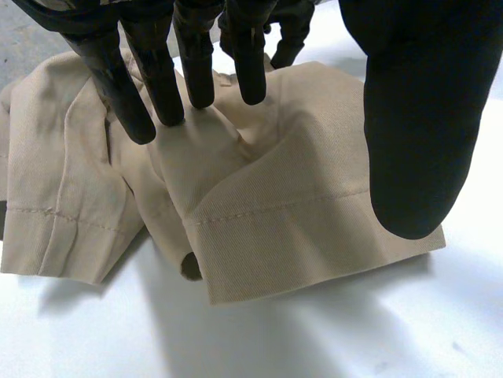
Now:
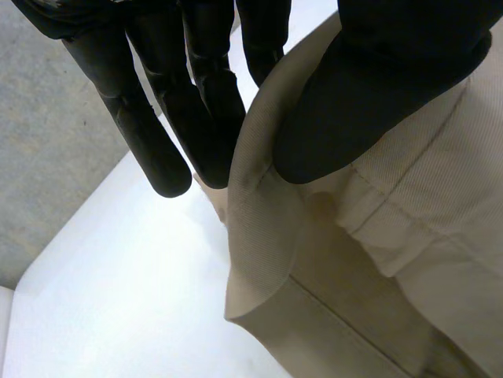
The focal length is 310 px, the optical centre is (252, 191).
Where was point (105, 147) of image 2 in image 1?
hidden
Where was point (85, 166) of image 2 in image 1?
out of view
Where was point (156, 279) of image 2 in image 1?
out of view
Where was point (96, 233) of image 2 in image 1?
out of view
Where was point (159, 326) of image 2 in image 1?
out of view
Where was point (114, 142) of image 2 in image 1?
hidden
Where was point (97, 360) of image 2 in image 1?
out of view
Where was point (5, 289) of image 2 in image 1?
out of view
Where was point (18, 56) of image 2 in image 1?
out of view
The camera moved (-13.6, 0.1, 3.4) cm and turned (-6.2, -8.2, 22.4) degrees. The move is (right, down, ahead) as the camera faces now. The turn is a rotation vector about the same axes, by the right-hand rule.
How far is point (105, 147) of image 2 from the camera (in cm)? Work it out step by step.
Same point in image 1: hidden, so can't triangulate
Depth ≈ 64.9 cm
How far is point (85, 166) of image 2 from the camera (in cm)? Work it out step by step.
Same point in image 1: out of view, so can't triangulate
Depth ≈ 63.9 cm
